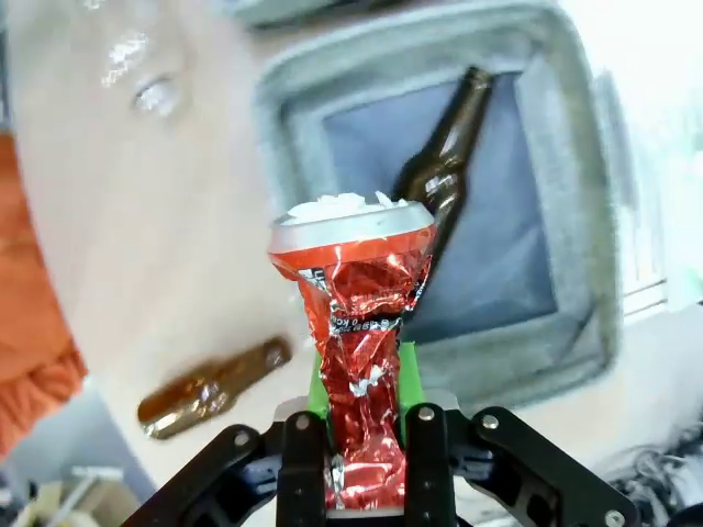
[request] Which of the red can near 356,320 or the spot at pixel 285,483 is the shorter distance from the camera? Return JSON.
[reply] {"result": "spot at pixel 285,483"}
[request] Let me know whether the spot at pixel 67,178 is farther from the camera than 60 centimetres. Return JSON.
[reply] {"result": false}
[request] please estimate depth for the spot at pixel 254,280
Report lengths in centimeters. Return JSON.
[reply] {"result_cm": 34.9}
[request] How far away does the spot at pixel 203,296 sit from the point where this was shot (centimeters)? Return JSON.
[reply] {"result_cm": 36.0}
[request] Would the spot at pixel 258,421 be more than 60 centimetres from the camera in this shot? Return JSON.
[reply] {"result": false}
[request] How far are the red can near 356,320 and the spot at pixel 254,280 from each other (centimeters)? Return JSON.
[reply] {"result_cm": 25.8}
